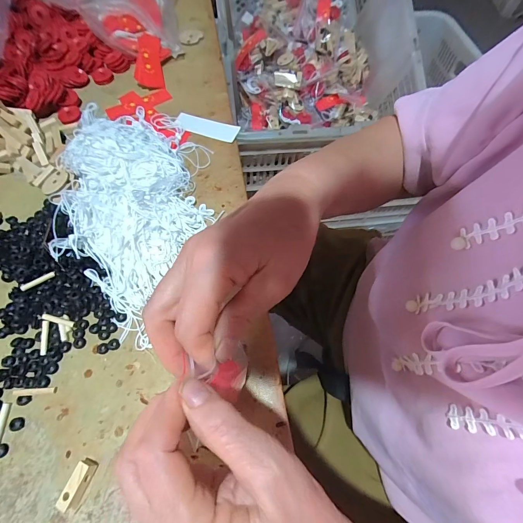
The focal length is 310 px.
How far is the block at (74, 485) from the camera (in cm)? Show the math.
Edges: (90, 458), (62, 513)
True size ~ 4.6 cm
Apparent size = sqrt((90 - 62)**2 + (513 - 458)**2) = 62 px
Distance = focal length * true size / apparent size = 310 * 4.6 / 62 = 23.0 cm
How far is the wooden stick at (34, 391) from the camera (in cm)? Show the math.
Edges: (12, 393), (56, 390)
True size ~ 3.8 cm
Apparent size = sqrt((56 - 12)**2 + (393 - 390)**2) = 44 px
Distance = focal length * true size / apparent size = 310 * 3.8 / 44 = 26.8 cm
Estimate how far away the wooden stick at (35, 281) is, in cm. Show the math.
Edges: (20, 289), (55, 273)
True size ~ 3.7 cm
Apparent size = sqrt((55 - 20)**2 + (289 - 273)**2) = 38 px
Distance = focal length * true size / apparent size = 310 * 3.7 / 38 = 30.2 cm
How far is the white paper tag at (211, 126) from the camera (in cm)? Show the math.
Edges: (175, 120), (237, 135)
True size ~ 8.3 cm
Apparent size = sqrt((237 - 175)**2 + (135 - 120)**2) = 64 px
Distance = focal length * true size / apparent size = 310 * 8.3 / 64 = 40.2 cm
